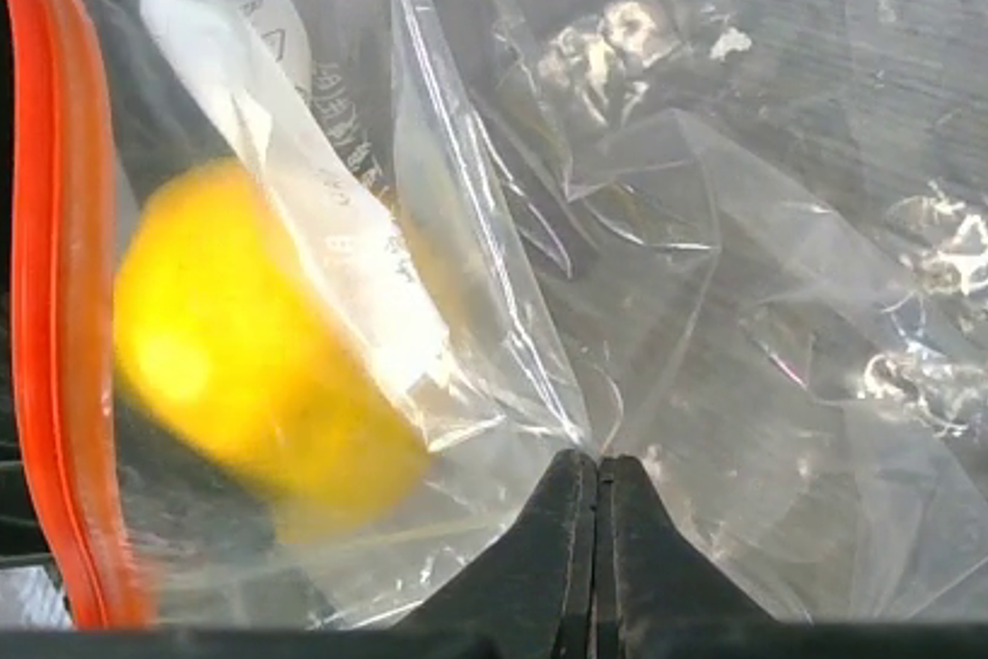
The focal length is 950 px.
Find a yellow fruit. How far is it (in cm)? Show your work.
Pixel: (228, 351)
Edge pixels: (145, 212), (338, 513)
Apparent size = √((338 − 145)² + (513 − 212)²) = 358 px
Real size ≈ 6.5 cm
Distance = focal length × real size ÷ apparent size = 950 × 6.5 ÷ 358 = 17.2 cm
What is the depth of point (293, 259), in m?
0.174
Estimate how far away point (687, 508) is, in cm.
21.0
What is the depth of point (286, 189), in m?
0.176
